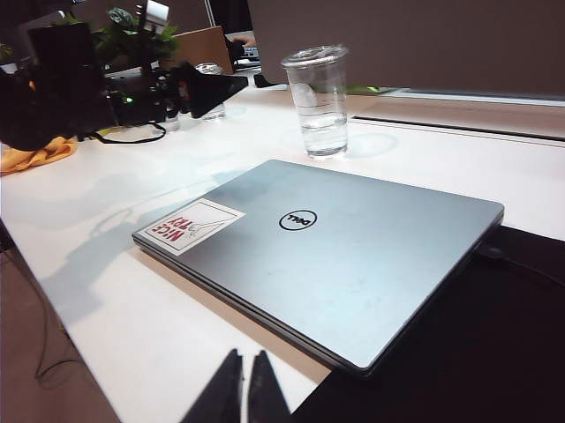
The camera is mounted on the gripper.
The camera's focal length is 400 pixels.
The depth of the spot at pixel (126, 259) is 455mm.
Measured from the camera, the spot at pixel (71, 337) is 356mm away.
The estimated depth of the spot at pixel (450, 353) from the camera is 264mm.
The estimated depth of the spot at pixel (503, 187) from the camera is 443mm.
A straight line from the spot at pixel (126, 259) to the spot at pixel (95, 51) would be 232mm long.
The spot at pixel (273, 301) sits 316mm from the camera.
